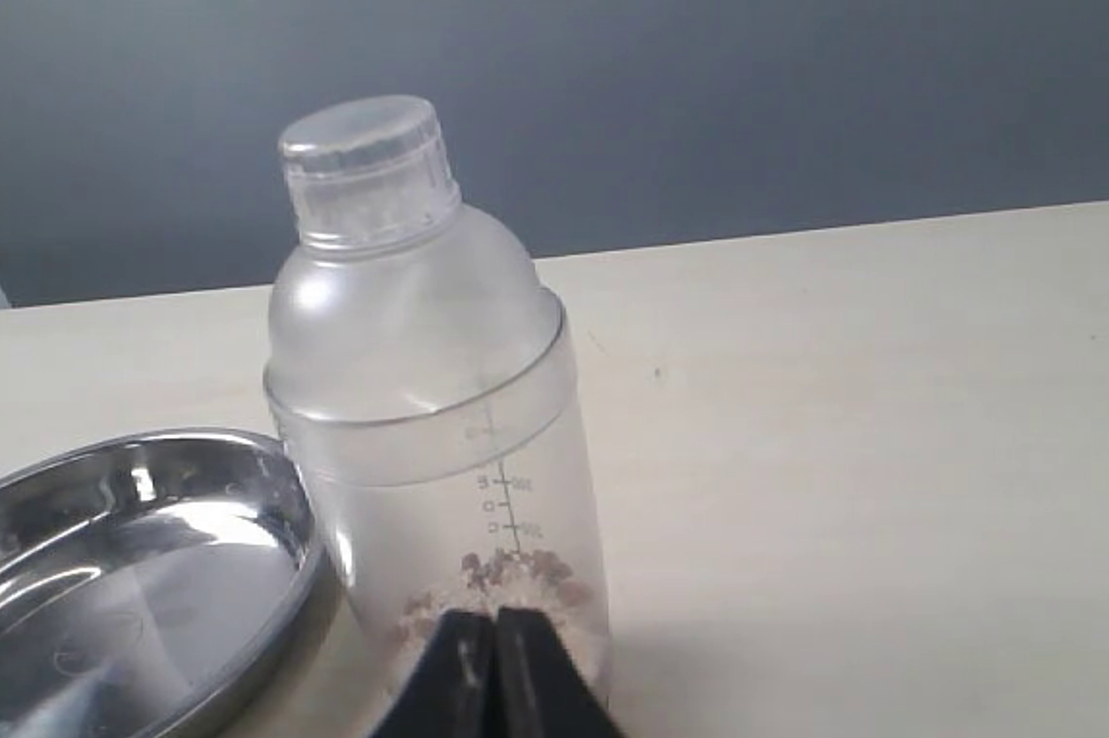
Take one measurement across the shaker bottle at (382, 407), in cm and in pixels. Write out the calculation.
Actual size: about 7.7 cm
Opposite edges: (275, 423), (577, 379)
Size in pixels = sqrt((577 - 275)^2 + (423 - 379)^2) = 305 px
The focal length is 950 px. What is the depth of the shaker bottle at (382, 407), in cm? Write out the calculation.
Depth = focal length * actual size / size in pixels = 950 * 7.7 / 305 = 24.0 cm
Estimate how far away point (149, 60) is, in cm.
93.0
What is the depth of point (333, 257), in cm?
21.5
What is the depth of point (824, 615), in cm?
32.7
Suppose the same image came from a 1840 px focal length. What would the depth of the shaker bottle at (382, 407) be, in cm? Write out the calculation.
Depth = focal length * actual size / size in pixels = 1840 * 7.7 / 305 = 46.5 cm
